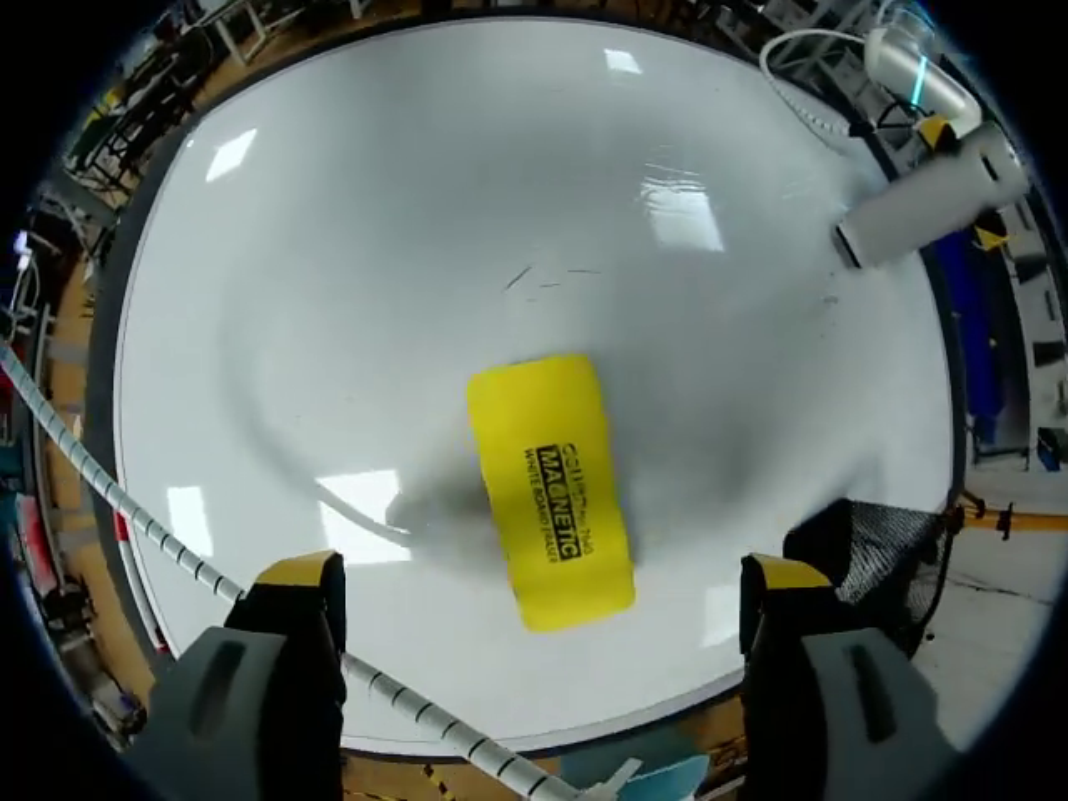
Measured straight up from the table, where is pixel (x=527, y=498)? around 2.7 centimetres
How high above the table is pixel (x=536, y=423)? around 2.6 centimetres
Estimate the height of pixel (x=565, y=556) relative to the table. around 2.7 centimetres
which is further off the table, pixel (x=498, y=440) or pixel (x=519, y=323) pixel (x=498, y=440)
